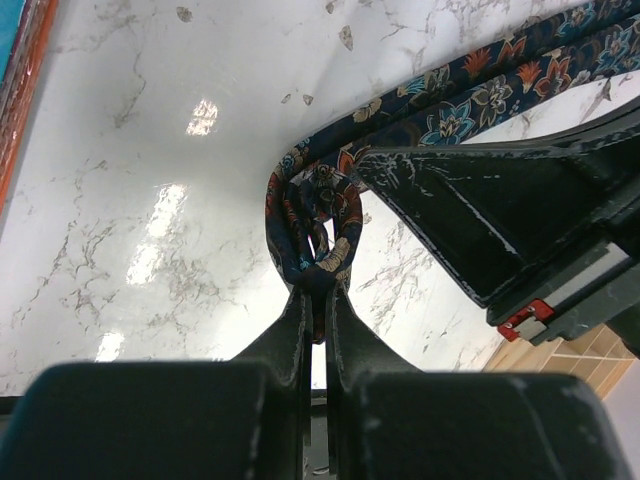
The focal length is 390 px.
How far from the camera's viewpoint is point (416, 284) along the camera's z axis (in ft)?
1.025

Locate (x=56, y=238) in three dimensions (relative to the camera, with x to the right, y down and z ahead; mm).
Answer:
(-111, -1, 160)

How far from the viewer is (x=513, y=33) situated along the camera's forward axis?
0.239m

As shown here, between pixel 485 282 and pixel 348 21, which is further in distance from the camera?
pixel 348 21

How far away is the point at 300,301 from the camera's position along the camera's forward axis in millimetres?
121

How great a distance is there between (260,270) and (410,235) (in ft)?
0.373

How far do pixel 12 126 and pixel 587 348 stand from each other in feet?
2.030

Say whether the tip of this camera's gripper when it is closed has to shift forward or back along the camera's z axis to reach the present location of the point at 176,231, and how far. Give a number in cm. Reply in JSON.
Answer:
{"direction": "forward", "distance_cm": 3.7}

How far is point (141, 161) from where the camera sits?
0.163 metres

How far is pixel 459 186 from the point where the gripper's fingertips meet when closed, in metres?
0.069

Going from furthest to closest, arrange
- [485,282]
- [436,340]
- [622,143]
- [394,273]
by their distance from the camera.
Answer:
[436,340], [394,273], [485,282], [622,143]

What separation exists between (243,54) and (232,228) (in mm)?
82

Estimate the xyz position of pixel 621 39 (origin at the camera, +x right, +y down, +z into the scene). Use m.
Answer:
(0.201, -0.137, 0.264)

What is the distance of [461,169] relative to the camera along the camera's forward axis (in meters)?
0.154

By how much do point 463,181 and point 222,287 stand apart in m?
0.136

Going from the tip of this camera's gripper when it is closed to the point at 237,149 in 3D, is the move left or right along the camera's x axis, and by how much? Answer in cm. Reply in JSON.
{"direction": "left", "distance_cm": 3.9}

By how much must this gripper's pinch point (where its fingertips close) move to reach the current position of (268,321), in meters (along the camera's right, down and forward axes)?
(-0.034, 0.031, 0.097)

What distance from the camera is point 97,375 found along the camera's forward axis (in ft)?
0.109

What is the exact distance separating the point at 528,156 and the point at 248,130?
118 mm

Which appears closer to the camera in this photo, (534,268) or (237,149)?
(534,268)

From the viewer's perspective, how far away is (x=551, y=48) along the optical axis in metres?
0.246

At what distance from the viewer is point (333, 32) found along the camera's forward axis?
180 mm

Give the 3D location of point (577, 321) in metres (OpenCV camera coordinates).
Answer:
(0.085, 0.027, 0.132)

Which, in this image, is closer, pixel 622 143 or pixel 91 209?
pixel 622 143

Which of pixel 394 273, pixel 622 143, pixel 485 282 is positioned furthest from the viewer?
pixel 394 273

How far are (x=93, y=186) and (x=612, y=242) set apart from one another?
19.0 centimetres

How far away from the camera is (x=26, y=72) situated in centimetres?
10.7
